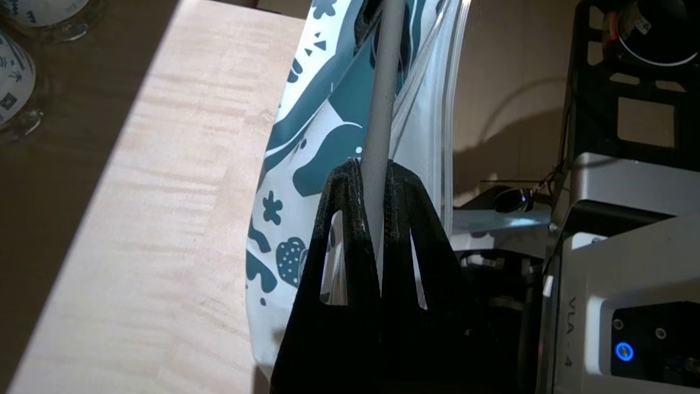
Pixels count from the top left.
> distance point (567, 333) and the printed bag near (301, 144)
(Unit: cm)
34.2
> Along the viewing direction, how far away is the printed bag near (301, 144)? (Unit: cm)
17.0
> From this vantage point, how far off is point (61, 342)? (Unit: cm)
24.1
